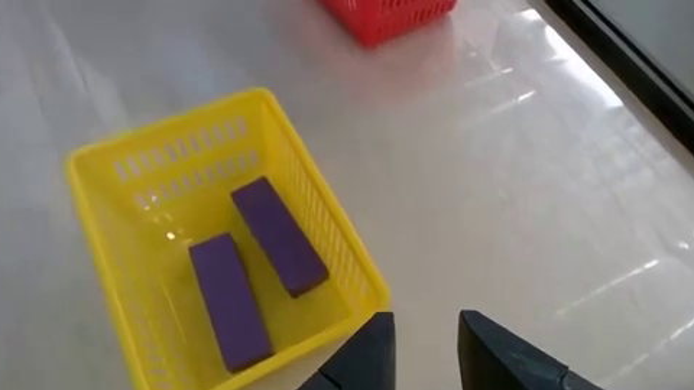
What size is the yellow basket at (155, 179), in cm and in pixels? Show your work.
True span ≈ 11.2 cm
Opposite edges: (105, 291), (341, 208)
Apparent span = √((341 - 105)² + (291 - 208)²) = 250 px
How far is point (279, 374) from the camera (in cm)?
25.2
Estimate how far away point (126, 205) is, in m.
0.27
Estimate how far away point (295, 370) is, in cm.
25.4
